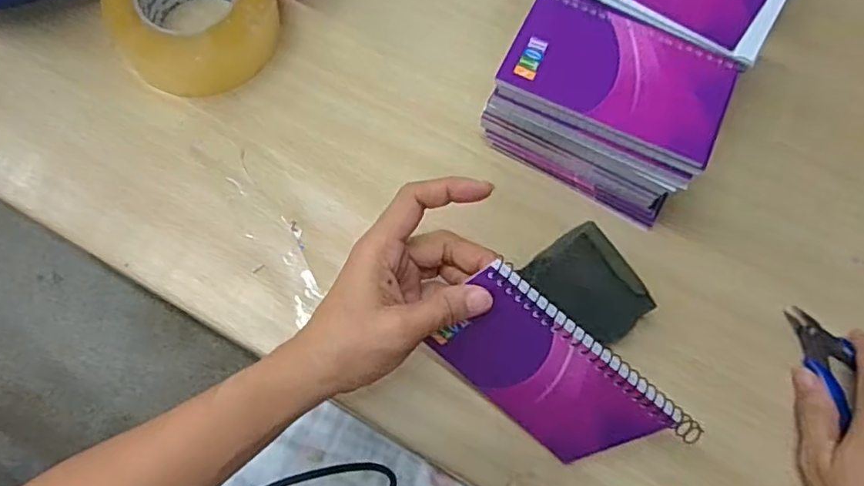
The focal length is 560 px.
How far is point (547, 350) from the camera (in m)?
0.318
